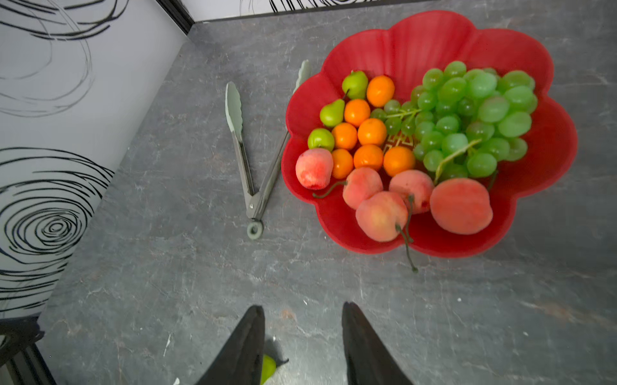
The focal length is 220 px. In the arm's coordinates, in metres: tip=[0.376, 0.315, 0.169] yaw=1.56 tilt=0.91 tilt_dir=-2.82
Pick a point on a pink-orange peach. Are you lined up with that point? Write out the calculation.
Pink-orange peach: pixel (382, 211)
Spot straight below the gripper: (356, 294)
Error right in the picture ≈ 0.037 m
Error up in the picture ≈ 0.062 m
Picture right, in the arm's axes = (cos(yaw), sin(yaw)) = (cos(1.56), sin(1.56)) = (0.011, 1.000)
Picture up, in the arm's axes = (-sin(yaw), cos(yaw)) = (-1.000, 0.011)
Move = error right × picture right + error up × picture up = 0.037 × (0.011, 1.000) + 0.062 × (-1.000, 0.011) = (-0.062, 0.038) m
Goal = tip + move = (0.376, 0.315) + (-0.062, 0.038) = (0.314, 0.353) m
Length of the move = √((-0.062)² + 0.038²) = 0.073 m
Lined up (within 0.02 m)? 0.073 ≥ 0.02, so no
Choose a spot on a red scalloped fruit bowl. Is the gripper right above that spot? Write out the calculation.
Red scalloped fruit bowl: pixel (435, 38)
Spot straight below the gripper: (356, 294)
Error right in the picture ≈ 0.116 m
Error up in the picture ≈ 0.244 m
Picture right, in the arm's axes = (cos(yaw), sin(yaw)) = (cos(1.56), sin(1.56)) = (0.011, 1.000)
Picture up, in the arm's axes = (-sin(yaw), cos(yaw)) = (-1.000, 0.011)
Move = error right × picture right + error up × picture up = 0.116 × (0.011, 1.000) + 0.244 × (-1.000, 0.011) = (-0.243, 0.119) m
Goal = tip + move = (0.376, 0.315) + (-0.243, 0.119) = (0.133, 0.434) m
Length of the move = √((-0.243)² + 0.119²) = 0.271 m
Lined up (within 0.02 m)? 0.271 ≥ 0.02, so no
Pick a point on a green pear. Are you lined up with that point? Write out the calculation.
Green pear: pixel (356, 81)
Spot straight below the gripper: (356, 294)
Error right in the picture ≈ 0.029 m
Error up in the picture ≈ 0.223 m
Picture right, in the arm's axes = (cos(yaw), sin(yaw)) = (cos(1.56), sin(1.56)) = (0.011, 1.000)
Picture up, in the arm's axes = (-sin(yaw), cos(yaw)) = (-1.000, 0.011)
Move = error right × picture right + error up × picture up = 0.029 × (0.011, 1.000) + 0.223 × (-1.000, 0.011) = (-0.223, 0.031) m
Goal = tip + move = (0.376, 0.315) + (-0.223, 0.031) = (0.153, 0.346) m
Length of the move = √((-0.223)² + 0.031²) = 0.225 m
Lined up (within 0.02 m)? 0.225 ≥ 0.02, so no
